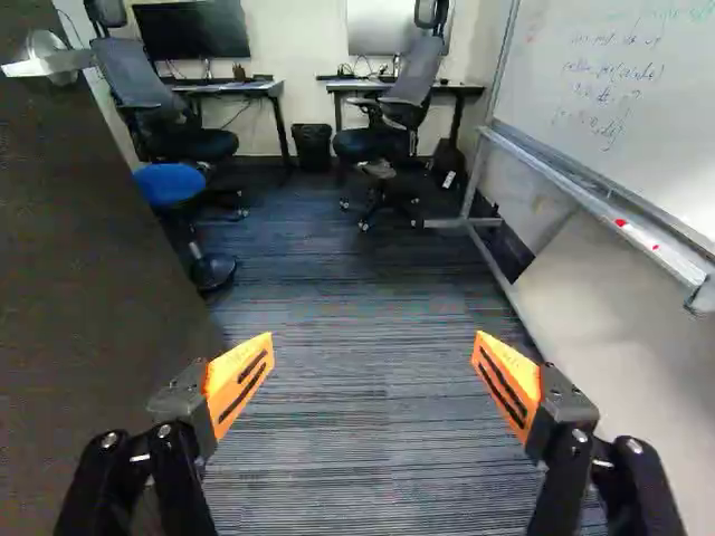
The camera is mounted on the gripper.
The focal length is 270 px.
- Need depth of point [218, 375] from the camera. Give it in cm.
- Around 13.2 cm.
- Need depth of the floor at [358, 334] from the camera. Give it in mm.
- 1208 mm, roughly.
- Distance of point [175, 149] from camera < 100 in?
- yes
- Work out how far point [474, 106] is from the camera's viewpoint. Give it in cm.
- That's 226.9 cm.
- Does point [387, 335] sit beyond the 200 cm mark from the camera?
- no
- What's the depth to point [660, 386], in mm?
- 704 mm from the camera.
